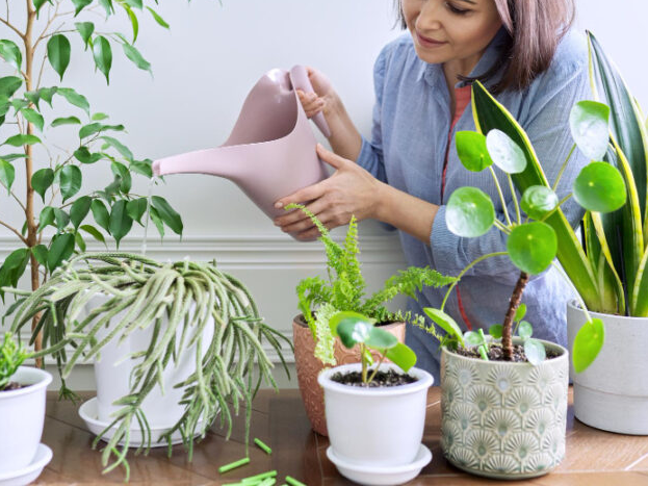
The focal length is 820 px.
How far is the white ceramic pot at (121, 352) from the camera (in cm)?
98.3
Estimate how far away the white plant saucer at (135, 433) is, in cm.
101.2
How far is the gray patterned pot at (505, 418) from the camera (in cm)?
91.9
